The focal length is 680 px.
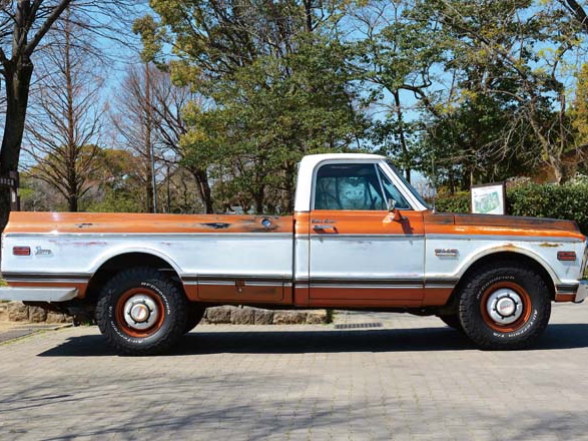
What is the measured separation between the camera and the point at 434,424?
4.71m

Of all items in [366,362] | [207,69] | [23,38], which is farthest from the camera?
[207,69]

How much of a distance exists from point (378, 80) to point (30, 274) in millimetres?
21554

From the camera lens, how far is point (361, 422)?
15.7 feet

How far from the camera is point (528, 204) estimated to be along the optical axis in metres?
22.2

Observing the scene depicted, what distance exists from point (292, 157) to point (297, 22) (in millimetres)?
8235

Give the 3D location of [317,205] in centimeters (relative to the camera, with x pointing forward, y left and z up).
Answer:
(736, -25, 16)

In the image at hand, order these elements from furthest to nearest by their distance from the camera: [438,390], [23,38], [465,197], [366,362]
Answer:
[465,197], [23,38], [366,362], [438,390]

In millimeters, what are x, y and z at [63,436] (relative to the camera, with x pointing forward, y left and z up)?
(4555, 1535, -1439)

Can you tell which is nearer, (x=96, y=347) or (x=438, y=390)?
(x=438, y=390)

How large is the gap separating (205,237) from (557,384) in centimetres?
368

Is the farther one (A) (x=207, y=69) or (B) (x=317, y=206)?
(A) (x=207, y=69)

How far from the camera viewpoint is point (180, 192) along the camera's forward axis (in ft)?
171

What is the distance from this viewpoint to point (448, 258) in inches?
284

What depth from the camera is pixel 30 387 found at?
237 inches

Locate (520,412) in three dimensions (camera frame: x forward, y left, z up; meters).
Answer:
(4.96, -1.64, -1.39)

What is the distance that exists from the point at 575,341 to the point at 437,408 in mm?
3757

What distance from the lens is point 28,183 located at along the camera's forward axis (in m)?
56.4

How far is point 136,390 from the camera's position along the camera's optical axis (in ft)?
19.1

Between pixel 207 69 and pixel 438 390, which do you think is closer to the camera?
pixel 438 390

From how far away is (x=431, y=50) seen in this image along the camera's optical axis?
1007 inches

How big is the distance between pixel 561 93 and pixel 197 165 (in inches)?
558

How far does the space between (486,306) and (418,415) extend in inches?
105
